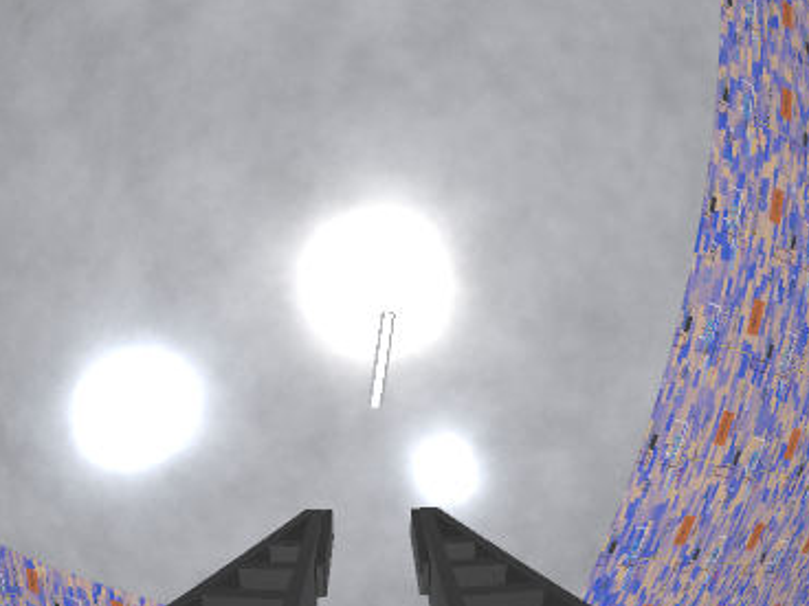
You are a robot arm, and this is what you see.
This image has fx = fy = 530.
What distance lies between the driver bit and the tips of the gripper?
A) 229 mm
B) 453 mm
A) 229 mm
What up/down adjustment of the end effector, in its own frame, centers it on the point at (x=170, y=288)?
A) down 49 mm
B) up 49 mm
B) up 49 mm
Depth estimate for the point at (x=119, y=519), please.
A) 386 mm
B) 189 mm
A) 386 mm
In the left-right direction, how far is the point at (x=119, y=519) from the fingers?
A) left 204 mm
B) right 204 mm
A) left 204 mm
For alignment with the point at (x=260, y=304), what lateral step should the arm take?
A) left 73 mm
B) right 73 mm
A) left 73 mm
